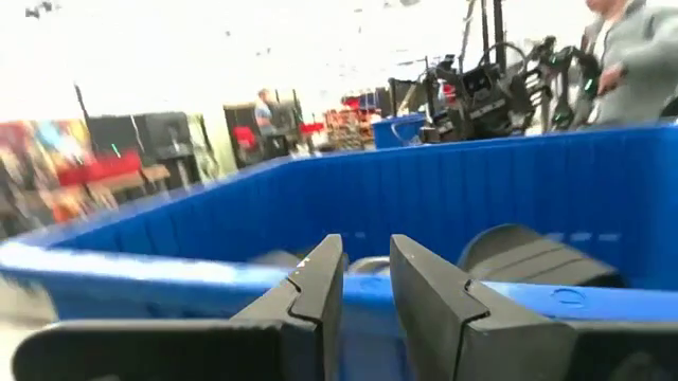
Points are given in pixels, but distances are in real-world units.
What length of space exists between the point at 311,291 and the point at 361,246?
533mm

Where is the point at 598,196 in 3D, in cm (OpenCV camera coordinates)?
(33.5, 0.4, 44.3)

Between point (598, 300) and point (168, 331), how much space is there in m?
0.139

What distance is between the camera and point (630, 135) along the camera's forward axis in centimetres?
41.8

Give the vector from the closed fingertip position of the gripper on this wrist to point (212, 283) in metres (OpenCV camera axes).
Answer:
(-0.077, 0.027, 0.068)

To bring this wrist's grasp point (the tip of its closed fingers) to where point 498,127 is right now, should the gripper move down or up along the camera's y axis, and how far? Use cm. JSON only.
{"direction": "up", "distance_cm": 13.2}

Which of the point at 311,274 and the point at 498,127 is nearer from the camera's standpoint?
the point at 311,274

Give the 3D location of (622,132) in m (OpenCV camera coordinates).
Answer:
(0.349, -0.075, 0.421)

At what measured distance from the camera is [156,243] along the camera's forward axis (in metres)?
0.373

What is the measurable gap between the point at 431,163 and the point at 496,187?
0.321 ft

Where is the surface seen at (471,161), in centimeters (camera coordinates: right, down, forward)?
(18.9, -4.6, 49.5)

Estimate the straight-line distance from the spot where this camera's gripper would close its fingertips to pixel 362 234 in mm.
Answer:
486

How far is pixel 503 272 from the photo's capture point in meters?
0.289

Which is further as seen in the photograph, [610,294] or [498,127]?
[498,127]

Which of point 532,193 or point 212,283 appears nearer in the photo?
point 212,283

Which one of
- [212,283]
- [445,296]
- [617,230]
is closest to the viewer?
[445,296]

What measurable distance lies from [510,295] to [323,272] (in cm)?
8.3

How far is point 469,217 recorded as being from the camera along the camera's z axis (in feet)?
1.674

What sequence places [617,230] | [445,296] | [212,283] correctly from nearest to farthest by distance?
[445,296] < [212,283] < [617,230]

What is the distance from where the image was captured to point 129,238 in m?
0.347

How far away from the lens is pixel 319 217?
621 millimetres

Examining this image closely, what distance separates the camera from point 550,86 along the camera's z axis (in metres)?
0.556

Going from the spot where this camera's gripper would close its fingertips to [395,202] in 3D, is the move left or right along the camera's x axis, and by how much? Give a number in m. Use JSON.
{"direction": "right", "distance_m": 0.078}

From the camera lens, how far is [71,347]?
1.35 inches

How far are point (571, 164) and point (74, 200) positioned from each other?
3.537 m

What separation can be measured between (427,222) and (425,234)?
19 millimetres

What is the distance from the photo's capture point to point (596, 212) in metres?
0.446
